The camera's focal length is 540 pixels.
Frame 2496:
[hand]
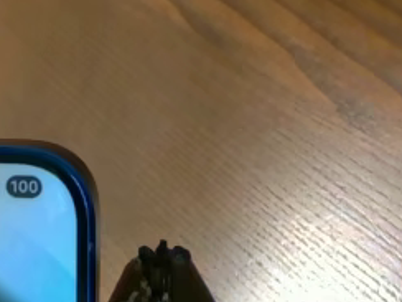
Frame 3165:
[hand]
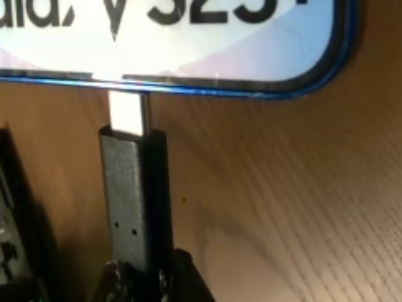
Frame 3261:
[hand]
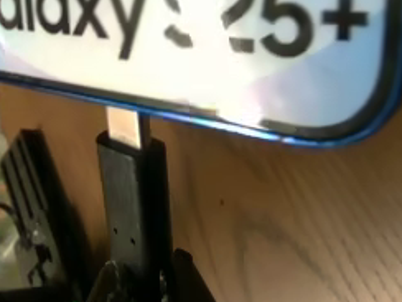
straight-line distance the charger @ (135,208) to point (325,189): 26.7 centimetres.
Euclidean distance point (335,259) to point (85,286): 23.5 centimetres.
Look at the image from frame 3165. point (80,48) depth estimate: 8.4 centimetres.
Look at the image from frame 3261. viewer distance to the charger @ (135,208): 8.9 centimetres.
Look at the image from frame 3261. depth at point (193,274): 8.5 centimetres.
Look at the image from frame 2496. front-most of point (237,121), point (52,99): Point (237,121).
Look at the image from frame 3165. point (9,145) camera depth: 55.8 centimetres.
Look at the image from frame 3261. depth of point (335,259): 33.6 centimetres.
